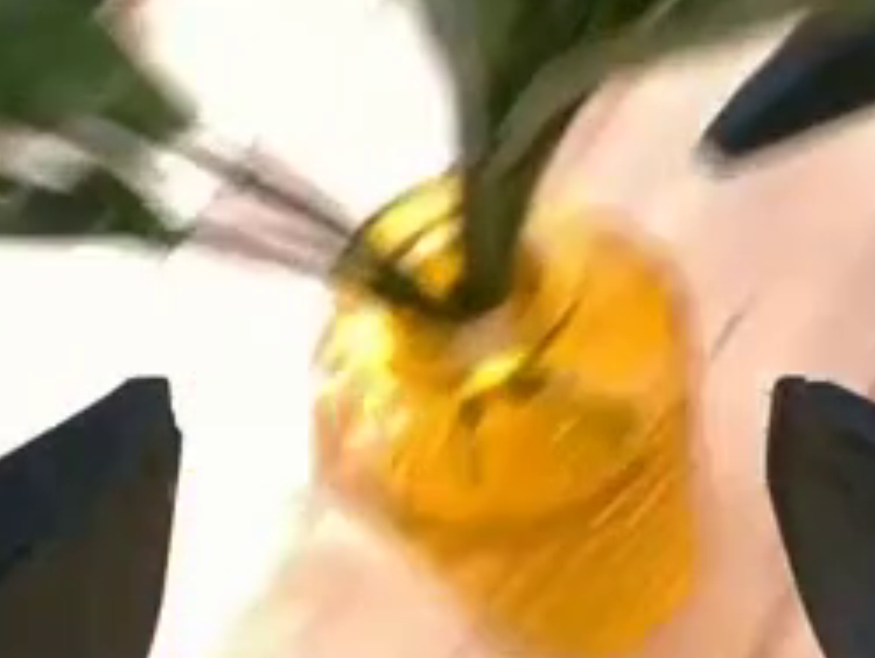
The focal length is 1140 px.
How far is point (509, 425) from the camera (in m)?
0.188
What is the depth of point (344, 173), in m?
0.363
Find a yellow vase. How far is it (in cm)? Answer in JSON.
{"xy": [498, 421], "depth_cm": 18.7}
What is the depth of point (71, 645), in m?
0.080
